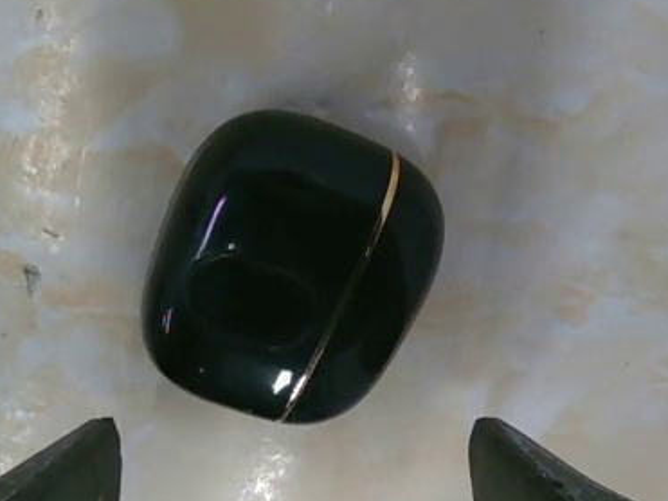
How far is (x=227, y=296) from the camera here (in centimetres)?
12.3

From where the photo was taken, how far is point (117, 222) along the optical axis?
0.141 meters

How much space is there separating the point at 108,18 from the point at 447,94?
0.184ft

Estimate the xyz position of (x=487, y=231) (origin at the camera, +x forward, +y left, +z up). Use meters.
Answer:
(0.146, -0.028, 0.003)

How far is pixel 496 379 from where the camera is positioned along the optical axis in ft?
0.527

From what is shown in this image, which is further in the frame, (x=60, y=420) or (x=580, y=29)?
(x=60, y=420)

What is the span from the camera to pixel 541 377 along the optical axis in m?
0.161

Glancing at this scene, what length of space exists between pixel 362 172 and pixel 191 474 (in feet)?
0.280

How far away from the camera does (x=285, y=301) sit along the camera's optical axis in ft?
0.402

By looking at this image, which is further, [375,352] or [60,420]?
[60,420]

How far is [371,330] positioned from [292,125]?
3.5cm

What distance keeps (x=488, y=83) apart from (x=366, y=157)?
2.7cm

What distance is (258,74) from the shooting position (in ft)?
0.429

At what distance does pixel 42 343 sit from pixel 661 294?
0.122 meters

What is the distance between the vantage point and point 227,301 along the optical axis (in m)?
0.123

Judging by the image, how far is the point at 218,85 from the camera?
0.131 metres

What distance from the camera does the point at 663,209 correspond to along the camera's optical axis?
14.5 centimetres

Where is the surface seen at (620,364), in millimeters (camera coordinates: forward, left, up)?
(161, -59, -24)

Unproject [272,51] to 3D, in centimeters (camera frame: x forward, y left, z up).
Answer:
(12.9, 1.0, 3.2)

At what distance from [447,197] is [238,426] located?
65 mm
